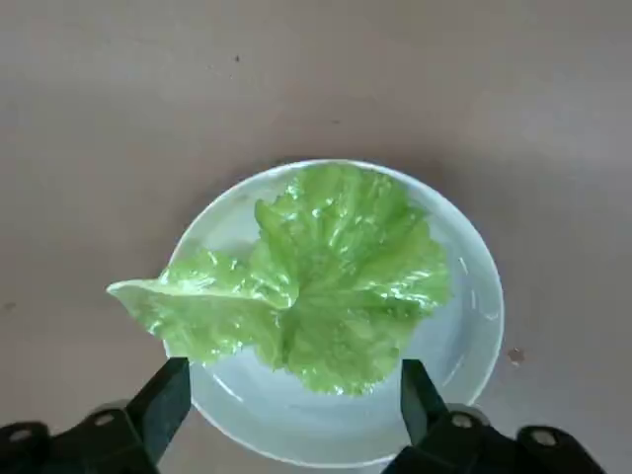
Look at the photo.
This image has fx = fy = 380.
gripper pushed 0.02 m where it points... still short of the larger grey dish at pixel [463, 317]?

Yes.

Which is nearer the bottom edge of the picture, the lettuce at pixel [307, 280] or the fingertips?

The fingertips.

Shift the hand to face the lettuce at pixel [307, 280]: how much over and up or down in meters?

0.002 m to the right and 0.024 m up.

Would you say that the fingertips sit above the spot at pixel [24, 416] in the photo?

Yes.

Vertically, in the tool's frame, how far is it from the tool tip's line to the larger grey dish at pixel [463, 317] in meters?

0.002 m up.

